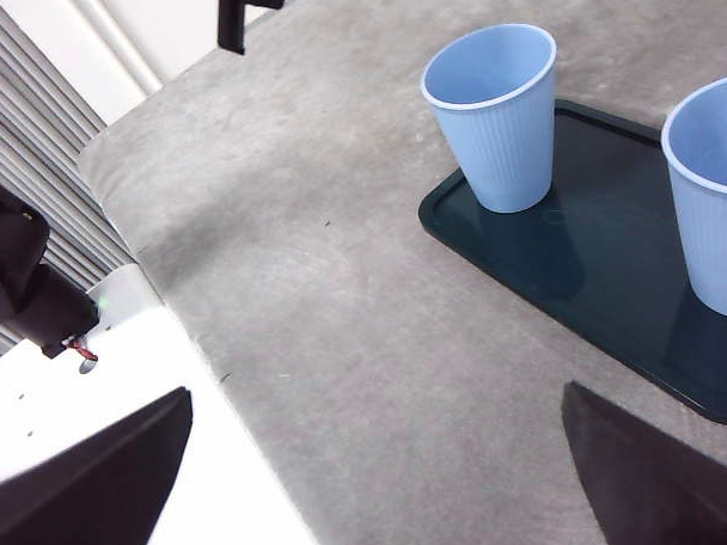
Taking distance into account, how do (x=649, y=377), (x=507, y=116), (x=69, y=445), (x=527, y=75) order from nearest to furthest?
(x=649, y=377), (x=507, y=116), (x=527, y=75), (x=69, y=445)

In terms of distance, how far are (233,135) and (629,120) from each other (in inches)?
16.69

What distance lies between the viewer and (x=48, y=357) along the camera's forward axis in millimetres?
505

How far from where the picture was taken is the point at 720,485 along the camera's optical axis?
7.7 cm

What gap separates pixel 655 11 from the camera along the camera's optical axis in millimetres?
476

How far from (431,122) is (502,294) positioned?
217 millimetres

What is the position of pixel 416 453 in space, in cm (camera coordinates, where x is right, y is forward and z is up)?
(3.1, 31.4, -10.6)

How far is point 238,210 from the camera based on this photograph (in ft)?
1.76

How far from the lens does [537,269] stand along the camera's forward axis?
355 millimetres

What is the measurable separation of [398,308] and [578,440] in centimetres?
27.4

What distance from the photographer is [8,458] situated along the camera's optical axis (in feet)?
1.46

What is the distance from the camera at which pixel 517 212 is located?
39.2 centimetres

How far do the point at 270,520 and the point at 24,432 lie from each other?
0.860 ft

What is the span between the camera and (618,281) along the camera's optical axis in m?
0.33

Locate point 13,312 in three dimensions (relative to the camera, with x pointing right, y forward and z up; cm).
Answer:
(-28.4, 44.8, -3.3)

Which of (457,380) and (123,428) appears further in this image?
(457,380)

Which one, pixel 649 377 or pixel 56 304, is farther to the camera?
pixel 56 304

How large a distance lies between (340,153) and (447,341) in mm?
254

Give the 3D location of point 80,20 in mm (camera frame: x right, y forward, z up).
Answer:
(-525, 1018, 469)

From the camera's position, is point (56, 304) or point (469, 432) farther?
point (56, 304)

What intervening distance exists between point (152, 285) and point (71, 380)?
0.11m

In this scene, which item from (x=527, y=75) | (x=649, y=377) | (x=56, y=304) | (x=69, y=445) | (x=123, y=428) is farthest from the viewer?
(x=56, y=304)

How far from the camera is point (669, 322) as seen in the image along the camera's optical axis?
0.986 ft
